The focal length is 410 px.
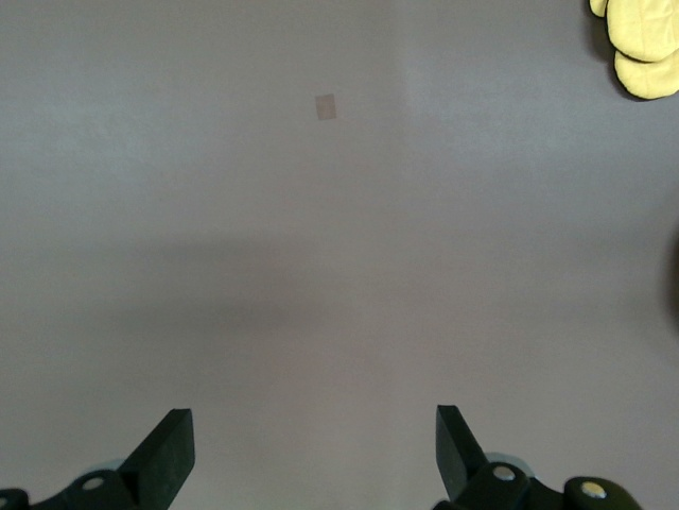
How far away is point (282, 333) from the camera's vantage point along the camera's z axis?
0.579 metres

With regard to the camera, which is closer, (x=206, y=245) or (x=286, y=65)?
(x=286, y=65)

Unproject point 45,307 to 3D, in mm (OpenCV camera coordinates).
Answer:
(-430, 69, 589)

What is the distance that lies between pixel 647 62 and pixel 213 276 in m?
0.597

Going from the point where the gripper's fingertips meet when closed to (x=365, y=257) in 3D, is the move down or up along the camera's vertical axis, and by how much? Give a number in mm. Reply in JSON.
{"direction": "up", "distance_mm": 65}

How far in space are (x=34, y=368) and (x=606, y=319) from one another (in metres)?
0.825

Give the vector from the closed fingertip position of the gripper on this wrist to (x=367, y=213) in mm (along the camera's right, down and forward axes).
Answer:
(43, -123, 375)

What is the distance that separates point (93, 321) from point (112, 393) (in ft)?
0.377

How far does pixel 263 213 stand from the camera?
0.546m

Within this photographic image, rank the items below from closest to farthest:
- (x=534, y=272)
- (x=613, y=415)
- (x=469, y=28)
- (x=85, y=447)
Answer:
(x=469, y=28) → (x=534, y=272) → (x=613, y=415) → (x=85, y=447)

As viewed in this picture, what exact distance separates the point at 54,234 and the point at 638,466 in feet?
2.946

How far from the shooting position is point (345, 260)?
0.553 metres

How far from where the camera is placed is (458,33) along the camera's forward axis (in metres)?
0.492

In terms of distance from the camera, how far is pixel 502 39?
491 millimetres

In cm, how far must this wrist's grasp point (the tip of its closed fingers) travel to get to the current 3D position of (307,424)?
48.1

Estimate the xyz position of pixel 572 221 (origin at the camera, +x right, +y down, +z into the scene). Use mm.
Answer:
(298, -49, 530)

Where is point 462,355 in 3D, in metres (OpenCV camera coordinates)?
(0.167, 0.134, 0.574)

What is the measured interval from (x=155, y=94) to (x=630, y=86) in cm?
58.2

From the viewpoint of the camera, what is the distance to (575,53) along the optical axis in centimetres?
49.0

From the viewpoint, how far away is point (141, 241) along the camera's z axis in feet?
1.844

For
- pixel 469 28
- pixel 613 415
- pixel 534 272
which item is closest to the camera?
pixel 469 28

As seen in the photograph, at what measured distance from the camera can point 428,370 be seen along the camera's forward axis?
1.904 ft

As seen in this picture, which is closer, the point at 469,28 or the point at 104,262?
the point at 469,28

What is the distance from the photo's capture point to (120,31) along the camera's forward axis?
1.670 feet

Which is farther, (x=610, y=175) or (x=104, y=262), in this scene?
(x=104, y=262)

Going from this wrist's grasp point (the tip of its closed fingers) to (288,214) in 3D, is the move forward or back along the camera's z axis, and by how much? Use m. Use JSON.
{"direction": "forward", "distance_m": 0.380}

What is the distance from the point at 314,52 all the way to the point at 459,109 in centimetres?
19.3
